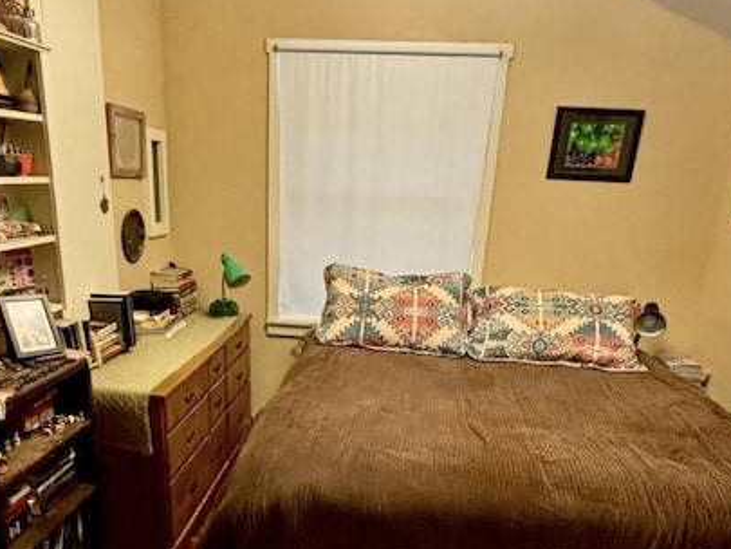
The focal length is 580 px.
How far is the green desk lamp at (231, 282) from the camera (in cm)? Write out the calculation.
Endpoints: (231, 254), (216, 318)
True span: about 35.2 cm
Span in pixels = sqrt((231 - 216)^2 + (318 - 254)^2) = 66 px
Distance from the camera = focal length * true span / span in pixels = 580 * 35.2 / 66 = 309.3 cm
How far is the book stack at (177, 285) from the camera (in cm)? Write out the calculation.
Endpoints: (153, 271), (195, 311)
True span: about 29.4 cm
Span in pixels = sqrt((195 - 153)^2 + (311 - 271)^2) = 58 px
Distance from the camera = focal length * true span / span in pixels = 580 * 29.4 / 58 = 294.0 cm
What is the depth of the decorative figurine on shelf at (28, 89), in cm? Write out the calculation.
Endpoints: (27, 60), (31, 113)
True span: about 17.1 cm
Span in pixels = sqrt((31 - 27)^2 + (113 - 60)^2) = 53 px
Distance from the camera = focal length * true span / span in pixels = 580 * 17.1 / 53 = 187.1 cm
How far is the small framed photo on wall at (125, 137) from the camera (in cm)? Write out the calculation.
Endpoints: (125, 107), (128, 180)
True span: about 32.6 cm
Span in pixels = sqrt((128 - 125)^2 + (180 - 107)^2) = 73 px
Distance from the camera = focal length * true span / span in pixels = 580 * 32.6 / 73 = 259.0 cm
